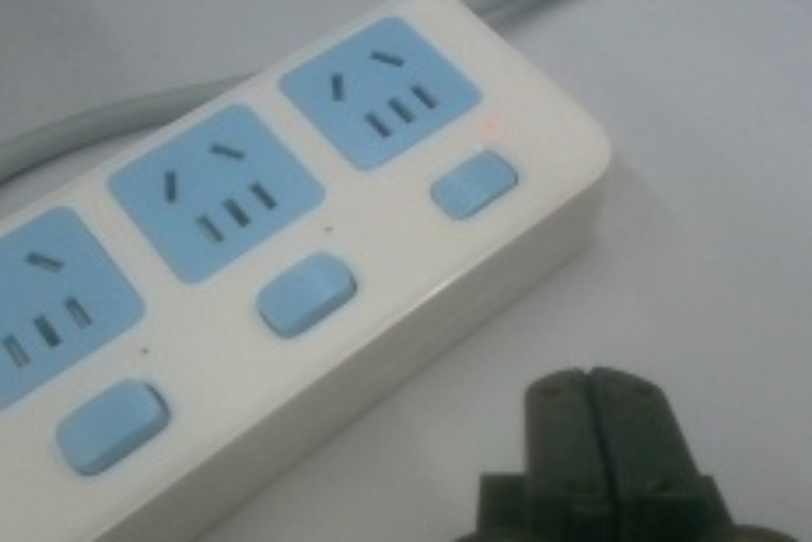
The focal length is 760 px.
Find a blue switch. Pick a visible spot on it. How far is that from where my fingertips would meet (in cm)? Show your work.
Where the fingertips would meet: at (580, 425), depth ≈ 11.2 cm
Blue switch: at (117, 424), depth ≈ 13.4 cm
Forward = object depth − fingertip depth = 13.4 − 11.2 = 2.2 cm
Right of the fingertips ≈ -8.0 cm
Down from the fingertips ≈ 0.1 cm
Distance = √(forward² + right² + down²) = √(2.2² + (-8.0)² + 0.1²) = 8.3 cm
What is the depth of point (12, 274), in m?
0.147
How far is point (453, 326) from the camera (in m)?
0.166
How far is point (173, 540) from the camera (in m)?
0.150
